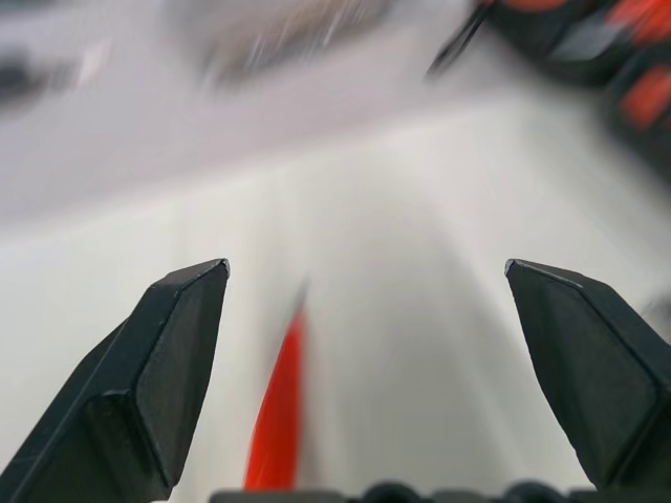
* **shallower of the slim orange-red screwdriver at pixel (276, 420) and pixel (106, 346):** pixel (106, 346)
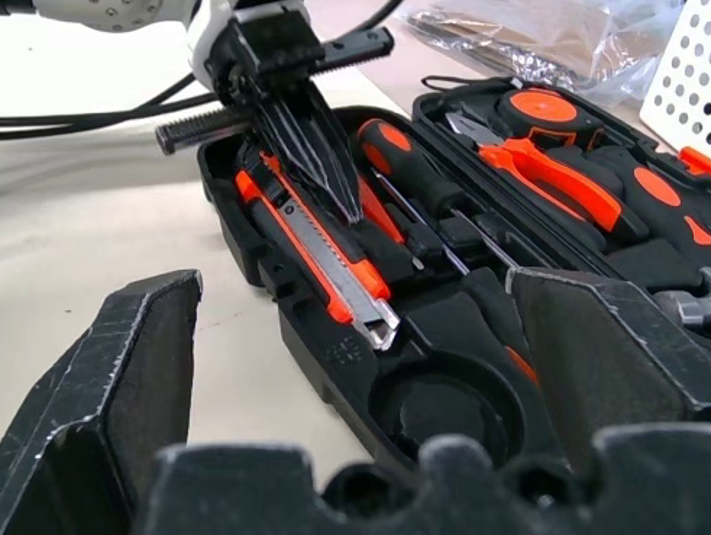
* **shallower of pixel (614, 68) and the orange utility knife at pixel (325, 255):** the orange utility knife at pixel (325, 255)
